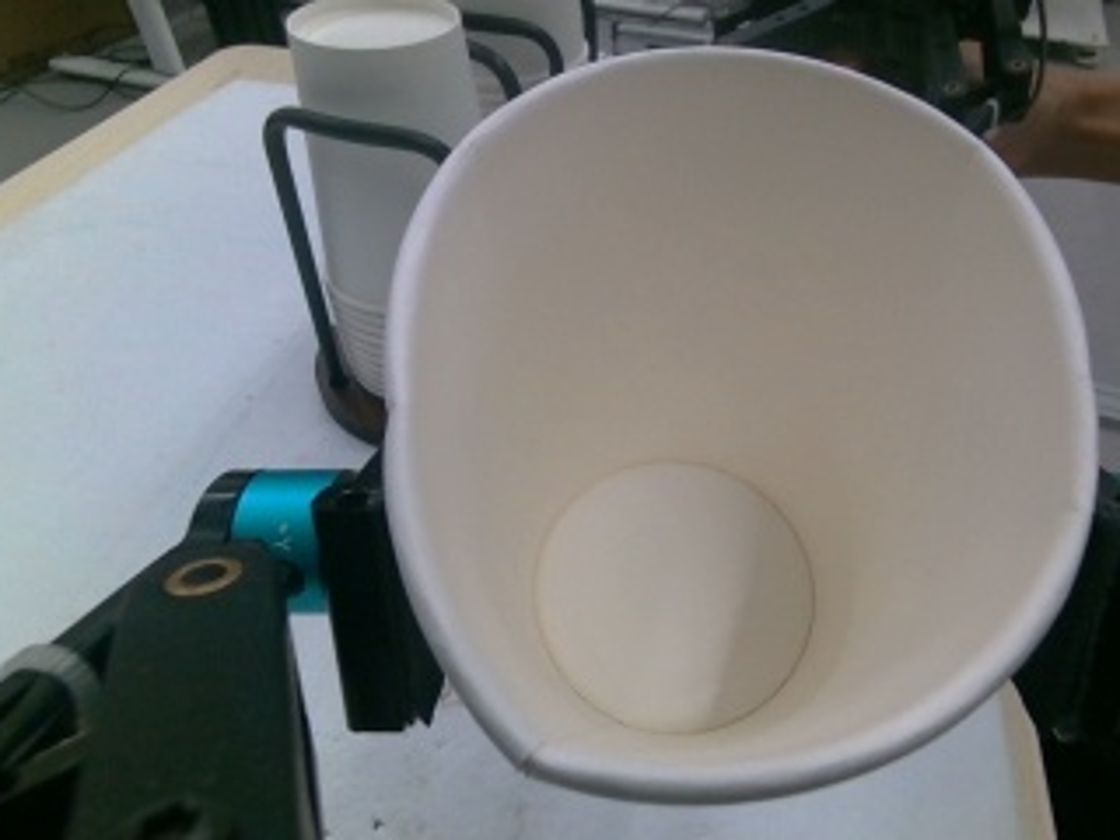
> How wide is the cup near (736, 421) where the fingers would close on it, in centimeters? Round it.
Something like 7 cm.
